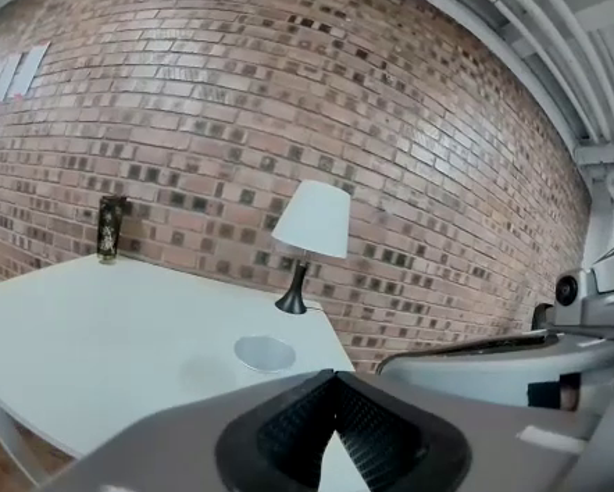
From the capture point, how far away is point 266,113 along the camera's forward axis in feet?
2.153

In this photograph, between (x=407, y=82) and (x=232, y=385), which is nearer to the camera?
(x=232, y=385)

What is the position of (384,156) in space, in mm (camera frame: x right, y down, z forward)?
(278, -340, 726)

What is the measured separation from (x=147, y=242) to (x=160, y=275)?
15.2cm

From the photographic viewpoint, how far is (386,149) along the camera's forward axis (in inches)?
28.51

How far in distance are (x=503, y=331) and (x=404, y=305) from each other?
3.074ft

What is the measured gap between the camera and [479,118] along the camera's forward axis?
0.775 metres

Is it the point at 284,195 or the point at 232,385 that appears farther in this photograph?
the point at 284,195

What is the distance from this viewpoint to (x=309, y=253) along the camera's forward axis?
0.720 meters

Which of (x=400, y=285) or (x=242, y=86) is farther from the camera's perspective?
(x=400, y=285)

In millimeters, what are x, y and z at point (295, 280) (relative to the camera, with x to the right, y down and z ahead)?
(-36, 100, 611)

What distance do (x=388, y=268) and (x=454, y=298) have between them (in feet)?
1.424

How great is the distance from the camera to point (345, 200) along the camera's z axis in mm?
541

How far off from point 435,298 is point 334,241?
0.643 m

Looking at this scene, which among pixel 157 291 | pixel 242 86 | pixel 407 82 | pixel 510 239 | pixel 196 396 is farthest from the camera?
pixel 510 239

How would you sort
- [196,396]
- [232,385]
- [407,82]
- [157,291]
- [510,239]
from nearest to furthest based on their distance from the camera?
1. [196,396]
2. [232,385]
3. [157,291]
4. [407,82]
5. [510,239]

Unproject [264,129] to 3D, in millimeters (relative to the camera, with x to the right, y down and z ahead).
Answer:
(-144, -384, 662)

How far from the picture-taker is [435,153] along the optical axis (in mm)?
755

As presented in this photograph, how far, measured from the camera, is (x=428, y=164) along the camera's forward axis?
2.476 ft

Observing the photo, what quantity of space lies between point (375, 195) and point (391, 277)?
32.5 centimetres

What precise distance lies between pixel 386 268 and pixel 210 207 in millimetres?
667

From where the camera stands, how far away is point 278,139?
67.1cm

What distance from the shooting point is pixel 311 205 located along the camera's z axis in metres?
0.518
